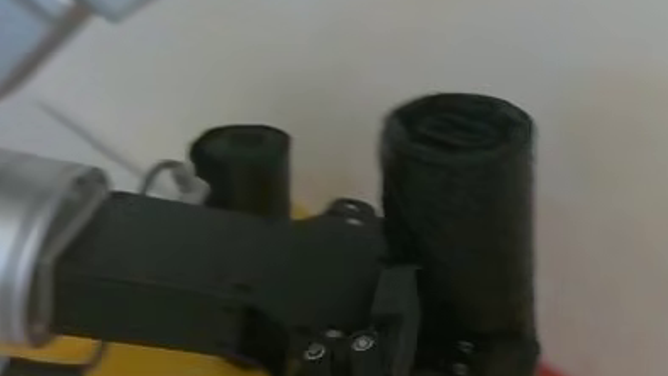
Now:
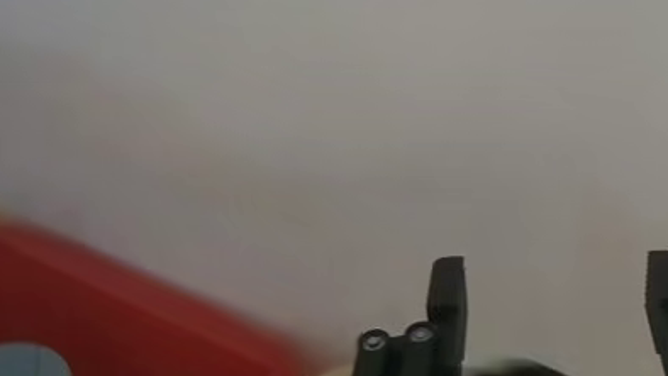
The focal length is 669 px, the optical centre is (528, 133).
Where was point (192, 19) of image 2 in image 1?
[619, 168]
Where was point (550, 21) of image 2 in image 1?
out of view
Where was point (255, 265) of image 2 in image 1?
[625, 373]
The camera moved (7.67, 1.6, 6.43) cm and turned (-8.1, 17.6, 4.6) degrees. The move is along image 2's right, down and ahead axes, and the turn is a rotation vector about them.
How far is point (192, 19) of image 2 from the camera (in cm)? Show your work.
In image 1: (619, 168)
Lens distortion: small
Corrected for the turn = (619, 168) rotated by (8.1, -17.6, -4.6) degrees = (410, 73)
Shift in x = 410 - 192 = 218 px
Pixels from centre = 410 - 528 = -118 px
Depth = (focal length × move right - pixels from centre × move ahead) / shift = (669 × 7.67 - (-118) × 6.43) / 218 = (5131.23 - (-758.74)) / 218 = 5889.97 / 218 = 27.0 cm
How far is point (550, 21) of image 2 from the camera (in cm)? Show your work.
In image 1: out of view, so can't triangulate
Depth by eye ≈ 21.9 cm
